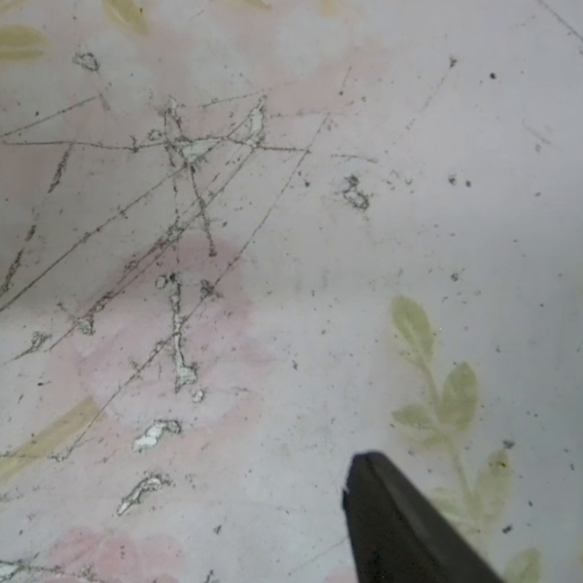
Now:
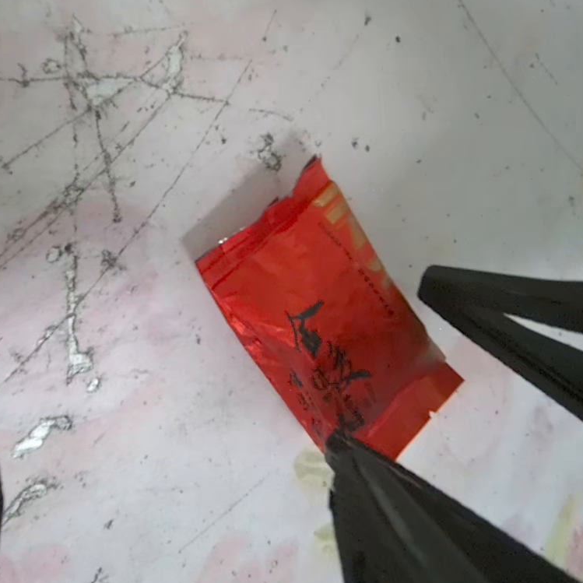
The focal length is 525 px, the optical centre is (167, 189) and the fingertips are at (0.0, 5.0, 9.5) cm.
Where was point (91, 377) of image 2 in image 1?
[196, 389]
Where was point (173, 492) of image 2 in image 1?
[279, 511]
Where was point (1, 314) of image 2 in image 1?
[122, 328]
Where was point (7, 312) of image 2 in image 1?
[126, 327]
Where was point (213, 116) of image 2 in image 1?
[295, 163]
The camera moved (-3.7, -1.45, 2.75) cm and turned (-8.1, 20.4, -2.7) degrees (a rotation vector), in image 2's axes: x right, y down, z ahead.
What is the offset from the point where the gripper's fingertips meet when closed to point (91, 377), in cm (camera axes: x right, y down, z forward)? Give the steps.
Same point in image 1: (196, 389)
Lens distortion: small
Corrected for the turn = (196, 389) rotated by (8.1, -20.4, 2.7) degrees = (-1, 311)
Shift in x = -1 - 91 = -92 px
Pixels from centre = -1 - 167 = -168 px
Depth = (focal length · move right - pixels from centre · move ahead) / shift = (525 · (-3.7) - (-168) · 2.75) / (-92) = (-1942.5 - (-462)) / (-92) = -1480.5 / (-92) = 16.1 cm
Right of the camera ≈ -2.3 cm
Down from the camera ≈ 5.4 cm
From the fingertips = (right, down, depth) - fingertips = (-2.3, 5.4, 16.1) - (0.0, 5.0, 9.5) = (-2.3, 0.4, 6.6) cm
Between the fingers? no
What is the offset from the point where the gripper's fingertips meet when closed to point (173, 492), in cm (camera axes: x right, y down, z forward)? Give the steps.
Same point in image 1: (279, 511)
Lens distortion: small
Corrected for the turn = (279, 511) rotated by (8.1, -20.4, 2.7) degrees = (76, 415)
Shift in x = 76 - 173 = -97 px
Pixels from centre = 76 - 167 = -91 px
Depth = (focal length · move right - pixels from centre · move ahead) / shift = (525 · (-3.7) - (-91) · 2.75) / (-97) = (-1942.5 - (-250.25)) / (-97) = -1692.25 / (-97) = 17.4 cm
Right of the camera ≈ 0.2 cm
Down from the camera ≈ 9.4 cm
From the fingertips = (right, down, depth) - fingertips = (0.2, 9.4, 17.4) - (0.0, 5.0, 9.5) = (0.2, 4.4, 7.9) cm
Between the fingers? no
